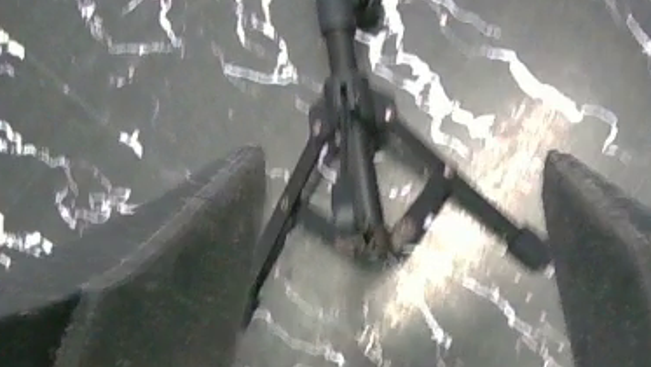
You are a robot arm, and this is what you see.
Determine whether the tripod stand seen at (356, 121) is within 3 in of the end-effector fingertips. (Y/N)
N
